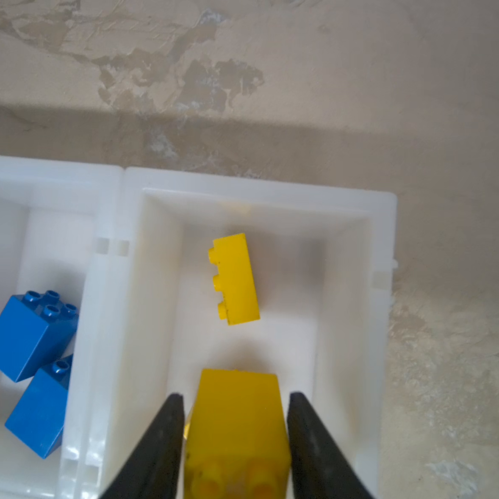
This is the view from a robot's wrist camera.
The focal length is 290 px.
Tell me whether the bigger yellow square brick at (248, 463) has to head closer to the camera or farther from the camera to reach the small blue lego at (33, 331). farther
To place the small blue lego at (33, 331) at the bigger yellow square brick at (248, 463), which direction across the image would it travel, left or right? right
